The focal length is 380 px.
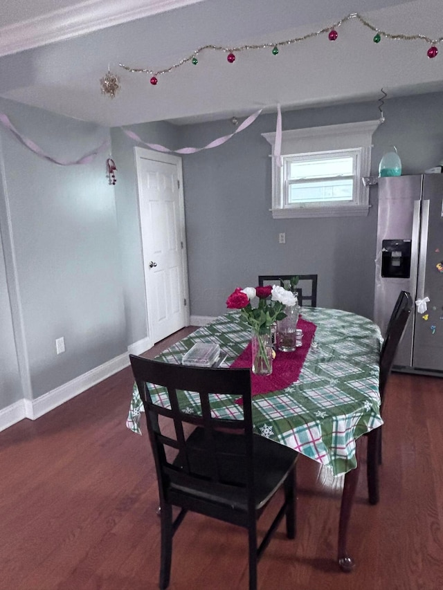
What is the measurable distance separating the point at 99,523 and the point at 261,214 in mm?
3315

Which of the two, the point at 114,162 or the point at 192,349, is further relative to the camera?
the point at 114,162

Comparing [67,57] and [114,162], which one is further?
[114,162]

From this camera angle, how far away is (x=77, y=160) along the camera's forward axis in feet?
9.93

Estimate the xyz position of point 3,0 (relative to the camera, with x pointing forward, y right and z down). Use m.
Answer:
(1.87, -1.07, -1.45)

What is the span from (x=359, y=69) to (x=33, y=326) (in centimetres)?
267

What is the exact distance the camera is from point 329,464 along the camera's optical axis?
129cm

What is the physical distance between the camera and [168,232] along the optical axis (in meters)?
4.39

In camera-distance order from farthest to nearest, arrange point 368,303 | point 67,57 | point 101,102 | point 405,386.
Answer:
point 368,303
point 405,386
point 101,102
point 67,57

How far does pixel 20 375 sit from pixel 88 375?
1.91 ft

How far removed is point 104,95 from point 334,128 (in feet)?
7.62

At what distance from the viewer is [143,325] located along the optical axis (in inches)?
161

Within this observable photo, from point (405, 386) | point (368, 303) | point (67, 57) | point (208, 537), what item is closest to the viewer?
point (208, 537)

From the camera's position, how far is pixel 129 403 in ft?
9.64

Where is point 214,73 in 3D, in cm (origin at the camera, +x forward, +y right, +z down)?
(217, -4, -126)

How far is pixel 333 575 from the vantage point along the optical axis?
150cm

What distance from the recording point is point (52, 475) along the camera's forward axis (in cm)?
216

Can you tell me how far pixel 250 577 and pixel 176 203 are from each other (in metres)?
3.87

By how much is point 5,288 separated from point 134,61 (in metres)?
1.68

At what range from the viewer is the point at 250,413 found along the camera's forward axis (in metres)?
1.13

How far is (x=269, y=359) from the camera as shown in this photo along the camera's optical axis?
161 centimetres

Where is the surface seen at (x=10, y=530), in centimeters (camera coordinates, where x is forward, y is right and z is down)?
(178, -99, 110)
